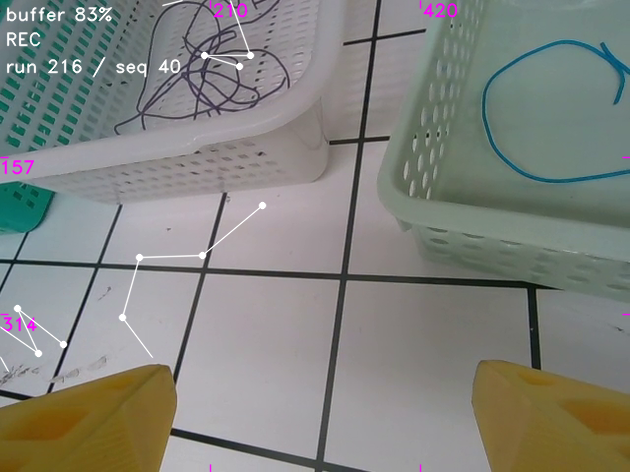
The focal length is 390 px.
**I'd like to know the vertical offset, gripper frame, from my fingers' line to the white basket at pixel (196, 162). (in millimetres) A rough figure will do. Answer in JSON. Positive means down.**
{"down_mm": -14}

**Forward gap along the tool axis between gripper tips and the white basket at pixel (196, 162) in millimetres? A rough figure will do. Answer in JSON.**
{"value_mm": 148}

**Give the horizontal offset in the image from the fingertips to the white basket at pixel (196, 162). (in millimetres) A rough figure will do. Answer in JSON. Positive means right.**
{"right_mm": -69}

